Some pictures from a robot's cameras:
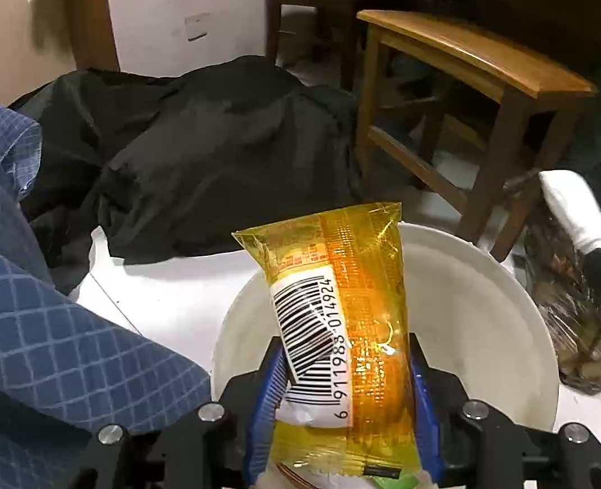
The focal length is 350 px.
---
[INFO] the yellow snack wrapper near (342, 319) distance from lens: 0.101 metres
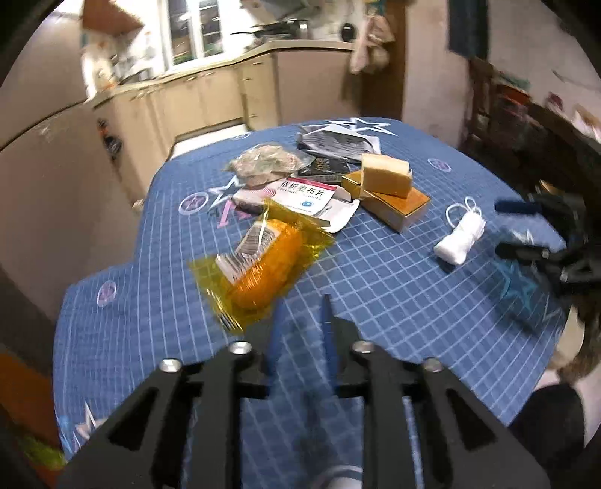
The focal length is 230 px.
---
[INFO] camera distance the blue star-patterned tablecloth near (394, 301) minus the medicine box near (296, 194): -0.073 metres
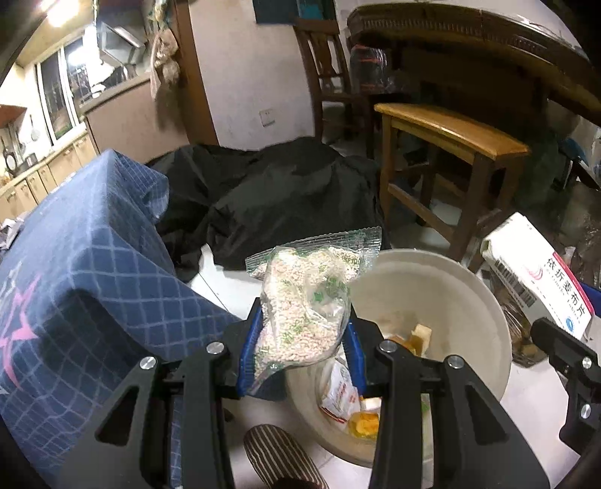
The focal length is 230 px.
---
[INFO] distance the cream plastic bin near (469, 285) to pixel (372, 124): 1.058 metres
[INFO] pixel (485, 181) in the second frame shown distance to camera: 0.296 metres
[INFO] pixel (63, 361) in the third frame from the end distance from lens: 0.105 metres
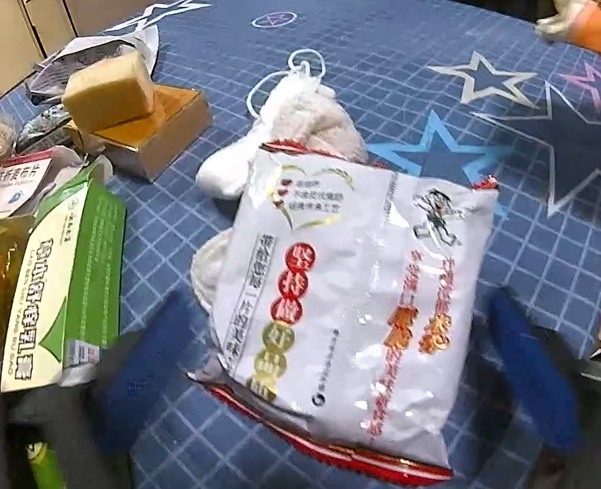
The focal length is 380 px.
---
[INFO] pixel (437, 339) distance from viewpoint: 0.089 metres
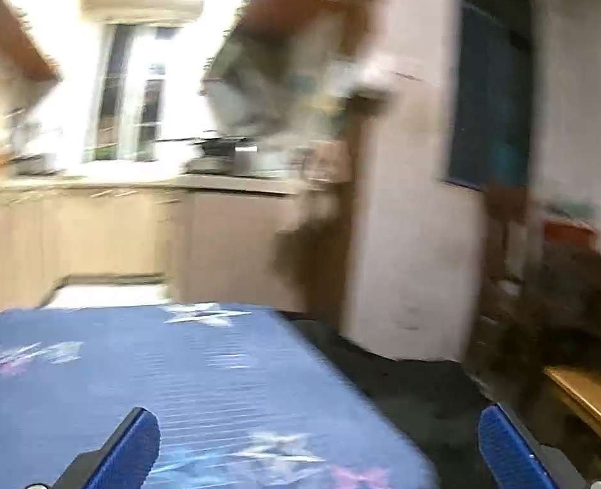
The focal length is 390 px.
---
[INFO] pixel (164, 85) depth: 3.150 metres
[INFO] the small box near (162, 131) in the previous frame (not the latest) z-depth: 0.183 metres
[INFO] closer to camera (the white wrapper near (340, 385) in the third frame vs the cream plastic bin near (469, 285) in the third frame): the cream plastic bin
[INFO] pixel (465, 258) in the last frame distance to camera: 1.610 metres
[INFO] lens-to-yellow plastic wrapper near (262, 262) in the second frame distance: 0.148 metres
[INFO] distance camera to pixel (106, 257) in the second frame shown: 0.490 metres
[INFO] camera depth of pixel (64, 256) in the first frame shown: 0.705 metres
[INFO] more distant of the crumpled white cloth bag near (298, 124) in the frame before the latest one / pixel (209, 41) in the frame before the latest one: pixel (209, 41) in the frame before the latest one
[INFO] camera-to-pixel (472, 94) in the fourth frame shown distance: 0.192 metres
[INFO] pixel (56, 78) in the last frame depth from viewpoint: 2.652 metres
